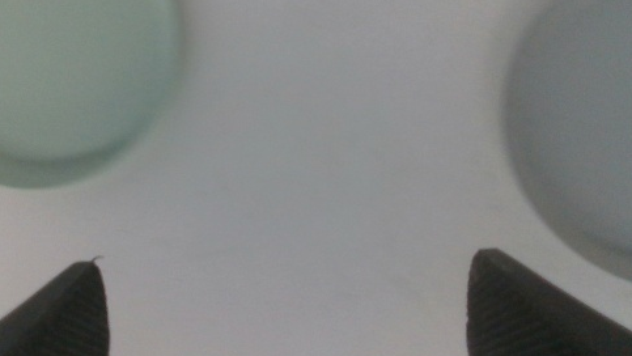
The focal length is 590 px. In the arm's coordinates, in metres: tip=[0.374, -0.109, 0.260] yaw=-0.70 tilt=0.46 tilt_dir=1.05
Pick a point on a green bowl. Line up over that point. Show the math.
Green bowl: pixel (45, 49)
Spot straight below the gripper: (316, 232)
Gap right in the picture ≈ -0.177 m
Gap up in the picture ≈ 0.124 m
Picture right, in the arm's axes = (cos(yaw), sin(yaw)) = (cos(-0.70), sin(-0.70)) = (0.765, -0.644)
Picture up, in the arm's axes = (-sin(yaw), cos(yaw)) = (0.644, 0.765)
Move = gap right × picture right + gap up × picture up = -0.177 × (0.765, -0.644) + 0.124 × (0.644, 0.765) = (-0.056, 0.209) m
Goal = tip + move = (0.374, -0.109) + (-0.056, 0.209) = (0.318, 0.100) m
Distance to move = √((-0.056)² + 0.209²) = 0.216 m
Lined up already (within 0.02 m)? 0.216 ≥ 0.02, so no
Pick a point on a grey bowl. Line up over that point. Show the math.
Grey bowl: pixel (609, 107)
Spot straight below the gripper: (316, 232)
Gap right in the picture ≈ 0.173 m
Gap up in the picture ≈ 0.069 m
Picture right, in the arm's axes = (cos(yaw), sin(yaw)) = (cos(-0.70), sin(-0.70)) = (0.765, -0.644)
Picture up, in the arm's axes = (-sin(yaw), cos(yaw)) = (0.644, 0.765)
Move = gap right × picture right + gap up × picture up = 0.173 × (0.765, -0.644) + 0.069 × (0.644, 0.765) = (0.177, -0.059) m
Goal = tip + move = (0.374, -0.109) + (0.177, -0.059) = (0.551, -0.168) m
Distance to move = √(0.177² + (-0.059)²) = 0.187 m
Lined up already (within 0.02 m)? 0.187 ≥ 0.02, so no
